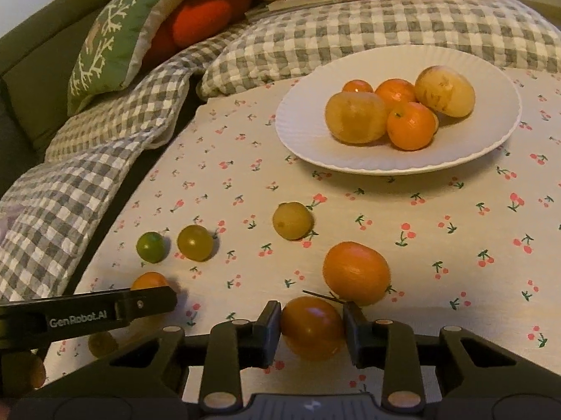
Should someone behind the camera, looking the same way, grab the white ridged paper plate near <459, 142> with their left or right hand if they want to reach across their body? left
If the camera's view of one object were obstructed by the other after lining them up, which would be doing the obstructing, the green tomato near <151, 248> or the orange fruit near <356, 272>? the orange fruit
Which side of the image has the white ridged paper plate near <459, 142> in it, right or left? right
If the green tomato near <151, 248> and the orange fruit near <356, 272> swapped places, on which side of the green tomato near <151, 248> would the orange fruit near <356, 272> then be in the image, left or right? left
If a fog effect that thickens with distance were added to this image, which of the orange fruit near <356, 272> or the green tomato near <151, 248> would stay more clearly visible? the orange fruit
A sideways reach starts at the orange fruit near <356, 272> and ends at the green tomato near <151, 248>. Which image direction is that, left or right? left
